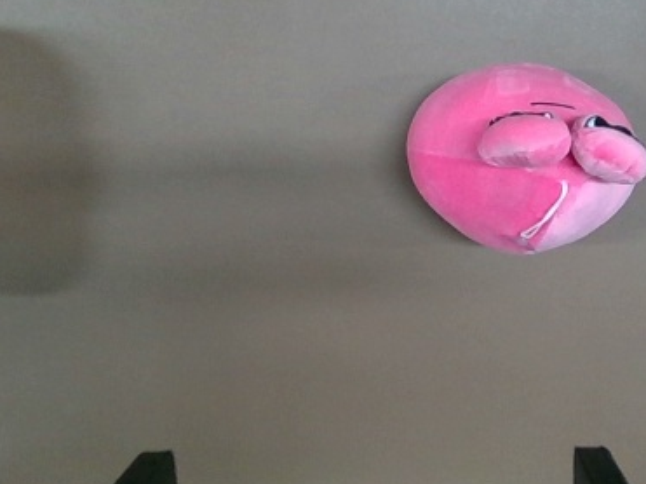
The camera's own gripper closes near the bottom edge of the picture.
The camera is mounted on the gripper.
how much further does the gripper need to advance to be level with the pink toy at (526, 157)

Around 274 mm

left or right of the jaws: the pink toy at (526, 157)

Right

